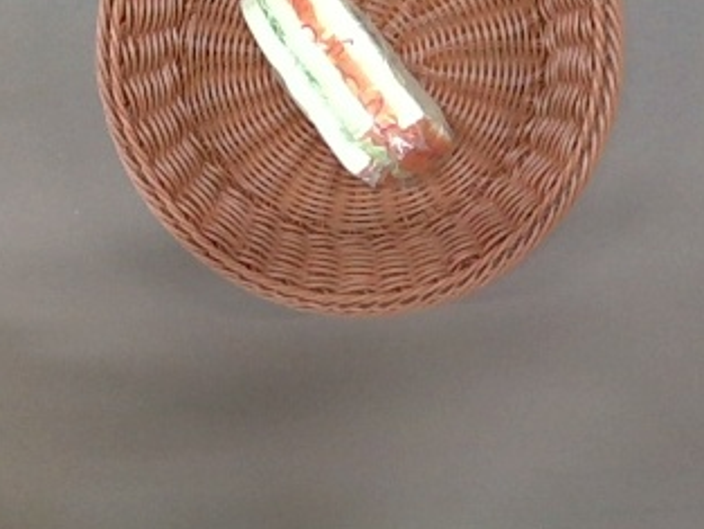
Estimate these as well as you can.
From the camera, how far is the point at (558,509), in millimetres? Leave out the unit.
624
Which one is deeper in the image, the point at (405,113) or the point at (318,203)?
point at (318,203)
Work out how far the point at (300,181) is from the camera's viewpoint. I need it in millimetres. Leave out the unit.
553
What's the camera depth reading for the point at (702,73), in millimetres? Leave out the unit.
536
how far away is the point at (212,111) from the camera in this shot
I need it in millimetres. Leave out the unit.
545
In three-dimensional space, how far apart are the point at (405,113) and the point at (318,203), in millimetres? Leave out the unit.
141
Find the distance between the point at (41,354) and the camera. I need it in millimetres. Leave out the unit.
611
Now find how far the point at (300,181) is from the point at (212,111). I need it in millimetres. Leave out the unit.
69
